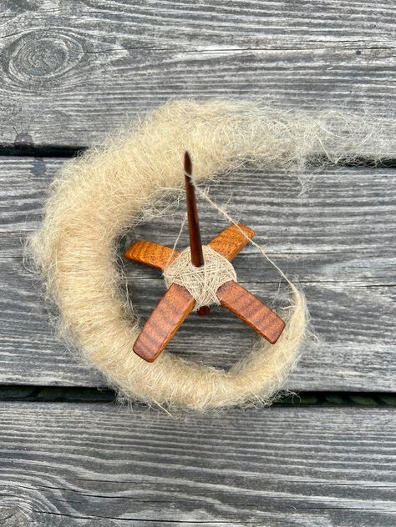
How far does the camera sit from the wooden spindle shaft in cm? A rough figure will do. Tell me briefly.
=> Roughly 49 cm.
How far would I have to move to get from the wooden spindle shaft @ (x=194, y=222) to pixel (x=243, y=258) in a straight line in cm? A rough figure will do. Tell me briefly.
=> 14 cm
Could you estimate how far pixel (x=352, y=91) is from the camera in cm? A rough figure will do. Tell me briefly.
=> 63 cm from the camera.
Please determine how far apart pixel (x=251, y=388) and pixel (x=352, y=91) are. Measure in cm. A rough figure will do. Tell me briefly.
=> 28 cm
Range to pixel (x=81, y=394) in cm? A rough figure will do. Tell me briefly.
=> I'd say 66 cm.
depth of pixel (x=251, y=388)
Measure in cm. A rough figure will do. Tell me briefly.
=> Close to 60 cm.
